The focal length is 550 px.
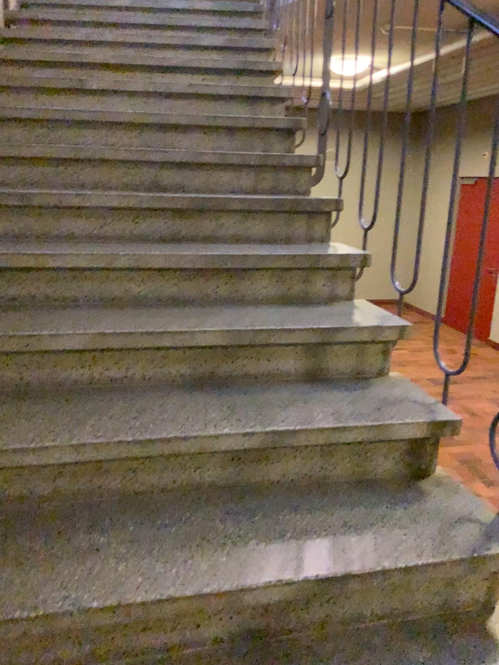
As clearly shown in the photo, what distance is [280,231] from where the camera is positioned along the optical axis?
207 centimetres

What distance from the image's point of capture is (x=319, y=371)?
1639 millimetres

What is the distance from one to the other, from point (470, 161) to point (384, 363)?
0.61 metres

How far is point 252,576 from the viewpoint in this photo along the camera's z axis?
3.43ft

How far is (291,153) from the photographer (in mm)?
2375

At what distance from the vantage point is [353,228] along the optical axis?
2.08m

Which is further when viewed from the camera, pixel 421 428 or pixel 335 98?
pixel 335 98

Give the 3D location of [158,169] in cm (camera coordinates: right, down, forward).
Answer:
(-37, -64, 226)

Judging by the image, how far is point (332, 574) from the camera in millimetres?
1077

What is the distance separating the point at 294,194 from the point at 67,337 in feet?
3.77

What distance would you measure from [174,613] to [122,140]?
1897mm

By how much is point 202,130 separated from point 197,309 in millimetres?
1222

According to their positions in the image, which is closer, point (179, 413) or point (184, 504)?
point (184, 504)

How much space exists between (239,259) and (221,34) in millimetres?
2198

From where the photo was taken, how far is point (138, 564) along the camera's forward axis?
41.7 inches

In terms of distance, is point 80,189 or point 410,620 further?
point 80,189

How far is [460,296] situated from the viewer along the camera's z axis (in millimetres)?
1457

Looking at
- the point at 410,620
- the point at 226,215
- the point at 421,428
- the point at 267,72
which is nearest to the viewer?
the point at 410,620

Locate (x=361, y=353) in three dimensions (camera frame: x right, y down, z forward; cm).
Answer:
(34, 8, 164)

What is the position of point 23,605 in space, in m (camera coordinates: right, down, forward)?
(-0.39, 0.49, 0.97)

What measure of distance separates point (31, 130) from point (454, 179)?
5.84 ft

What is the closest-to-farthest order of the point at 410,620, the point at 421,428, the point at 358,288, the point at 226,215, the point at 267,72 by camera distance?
the point at 410,620
the point at 421,428
the point at 358,288
the point at 226,215
the point at 267,72

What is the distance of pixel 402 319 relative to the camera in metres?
1.72
